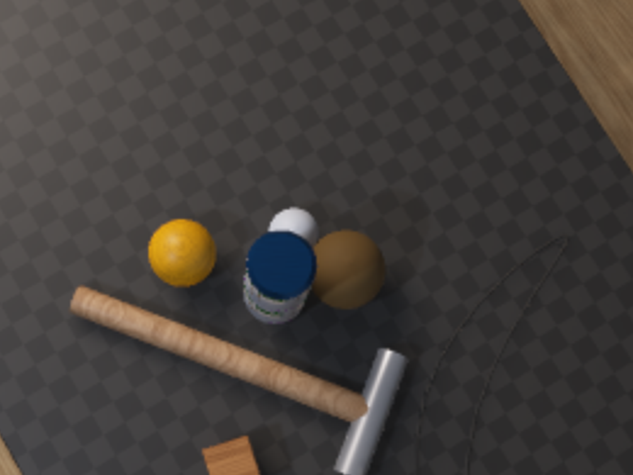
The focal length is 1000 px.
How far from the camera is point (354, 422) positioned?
2.737ft

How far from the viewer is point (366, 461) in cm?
82.4

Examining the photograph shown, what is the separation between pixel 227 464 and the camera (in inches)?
31.46

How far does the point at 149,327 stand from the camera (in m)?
0.832

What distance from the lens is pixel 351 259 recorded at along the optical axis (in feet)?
2.682

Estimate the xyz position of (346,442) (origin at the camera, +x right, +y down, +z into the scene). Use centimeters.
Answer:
(2.5, 17.2, 83.0)

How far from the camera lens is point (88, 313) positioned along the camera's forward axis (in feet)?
2.734

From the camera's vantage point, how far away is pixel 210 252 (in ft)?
2.734

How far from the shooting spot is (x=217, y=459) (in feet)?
2.622

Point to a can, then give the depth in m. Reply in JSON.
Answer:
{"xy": [278, 276], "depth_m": 0.741}

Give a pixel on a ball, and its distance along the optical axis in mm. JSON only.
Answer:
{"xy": [181, 252], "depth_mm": 818}
